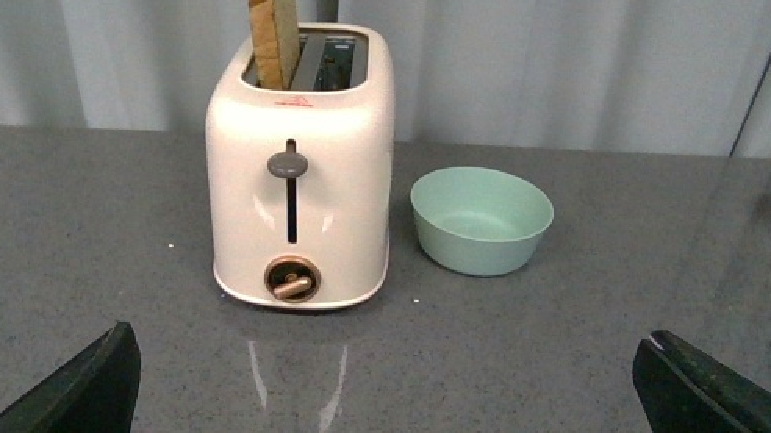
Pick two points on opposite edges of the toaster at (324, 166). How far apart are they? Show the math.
Real size ≈ 12.1 cm
Edges: (208, 166), (391, 166)
Apparent size = 391 − 208 = 183 px
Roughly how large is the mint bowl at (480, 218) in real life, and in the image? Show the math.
Real size ≈ 11.3 cm
Edges: (415, 221), (551, 221)
Apparent size = 551 − 415 = 136 px
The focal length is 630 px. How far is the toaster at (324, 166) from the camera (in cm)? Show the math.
Depth = focal length × real size / apparent size = 630 × 12.1 / 183 = 41.7 cm
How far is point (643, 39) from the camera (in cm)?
65.9
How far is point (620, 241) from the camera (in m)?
0.570
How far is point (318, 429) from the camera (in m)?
0.384
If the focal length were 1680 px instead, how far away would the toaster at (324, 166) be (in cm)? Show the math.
Depth = focal length × real size / apparent size = 1680 × 12.1 / 183 = 111.1 cm
